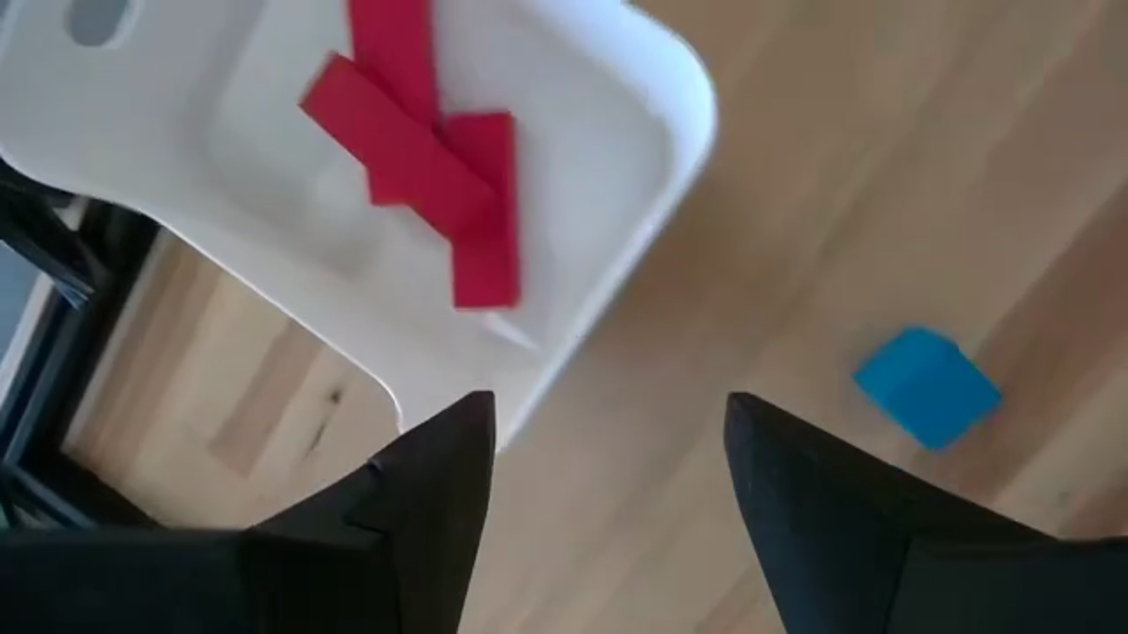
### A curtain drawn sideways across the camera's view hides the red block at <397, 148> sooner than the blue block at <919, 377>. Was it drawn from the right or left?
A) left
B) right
A

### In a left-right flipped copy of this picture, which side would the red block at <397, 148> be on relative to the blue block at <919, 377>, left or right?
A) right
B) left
A

